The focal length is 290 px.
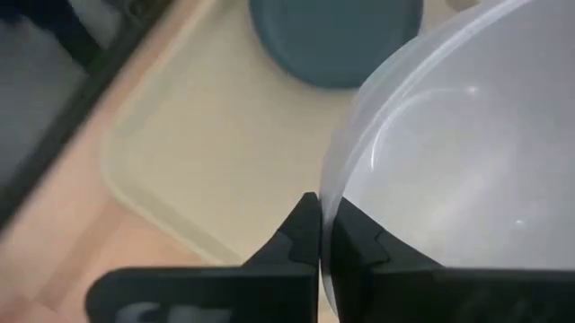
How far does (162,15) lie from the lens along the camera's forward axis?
326 millimetres

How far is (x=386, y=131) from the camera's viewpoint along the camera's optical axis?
0.12 m

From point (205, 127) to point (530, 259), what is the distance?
30.9cm

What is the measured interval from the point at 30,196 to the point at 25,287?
0.357 feet

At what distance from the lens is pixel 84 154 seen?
33.1cm

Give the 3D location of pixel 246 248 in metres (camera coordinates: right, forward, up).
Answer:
(-0.049, 0.361, -0.110)

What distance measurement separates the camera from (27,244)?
1.095ft

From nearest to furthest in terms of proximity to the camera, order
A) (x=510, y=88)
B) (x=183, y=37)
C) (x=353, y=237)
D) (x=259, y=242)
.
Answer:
(x=353, y=237)
(x=510, y=88)
(x=183, y=37)
(x=259, y=242)

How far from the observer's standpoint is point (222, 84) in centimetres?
34.2

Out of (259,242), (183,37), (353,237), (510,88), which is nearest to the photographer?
(353,237)

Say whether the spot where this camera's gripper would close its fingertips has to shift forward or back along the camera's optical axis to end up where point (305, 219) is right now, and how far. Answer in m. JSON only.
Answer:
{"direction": "back", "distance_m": 0.028}

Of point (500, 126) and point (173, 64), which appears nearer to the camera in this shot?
point (500, 126)

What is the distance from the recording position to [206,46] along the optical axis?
0.34 metres

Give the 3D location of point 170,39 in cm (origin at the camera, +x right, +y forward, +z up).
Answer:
(-12.7, 31.7, 13.2)

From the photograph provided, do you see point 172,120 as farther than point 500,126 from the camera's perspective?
Yes

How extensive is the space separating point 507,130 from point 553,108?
0.02 metres

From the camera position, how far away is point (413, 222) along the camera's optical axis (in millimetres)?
137

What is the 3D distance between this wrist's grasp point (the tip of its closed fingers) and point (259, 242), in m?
0.27

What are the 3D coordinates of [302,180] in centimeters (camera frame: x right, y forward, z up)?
(2.0, 36.2, -2.6)

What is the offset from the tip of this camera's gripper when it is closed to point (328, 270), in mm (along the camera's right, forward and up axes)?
(2, -25, -14)

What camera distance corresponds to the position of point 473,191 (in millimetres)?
139

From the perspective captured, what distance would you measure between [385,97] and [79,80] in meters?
0.36

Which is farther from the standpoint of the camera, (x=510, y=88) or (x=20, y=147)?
(x=20, y=147)

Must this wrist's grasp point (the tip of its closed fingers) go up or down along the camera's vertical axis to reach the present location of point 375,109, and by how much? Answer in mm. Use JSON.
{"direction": "up", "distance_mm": 32}

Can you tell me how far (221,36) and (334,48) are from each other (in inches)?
5.23

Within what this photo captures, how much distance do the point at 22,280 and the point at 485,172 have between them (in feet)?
1.54

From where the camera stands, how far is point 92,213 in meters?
0.34
